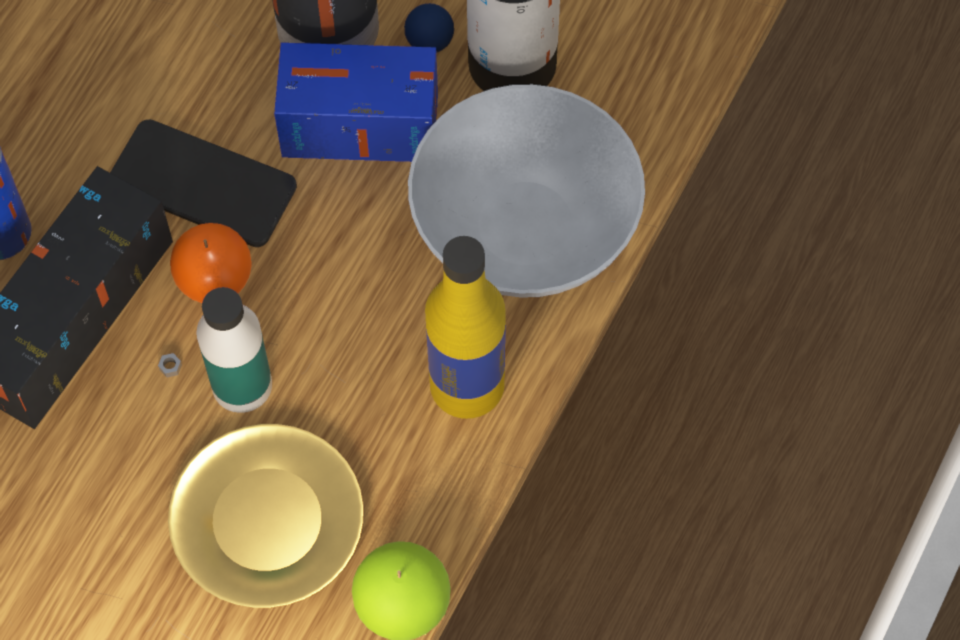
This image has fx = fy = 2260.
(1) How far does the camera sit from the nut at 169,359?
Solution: 5.9 feet
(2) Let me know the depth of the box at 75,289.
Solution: 5.8 feet
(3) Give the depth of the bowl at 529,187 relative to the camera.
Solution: 6.2 feet
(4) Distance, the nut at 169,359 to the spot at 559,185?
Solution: 1.2 feet
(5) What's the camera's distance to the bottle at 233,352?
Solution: 5.6 feet
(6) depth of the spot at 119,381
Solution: 5.9 feet
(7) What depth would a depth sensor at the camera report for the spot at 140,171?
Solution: 6.2 feet
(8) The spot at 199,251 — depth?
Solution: 5.9 feet
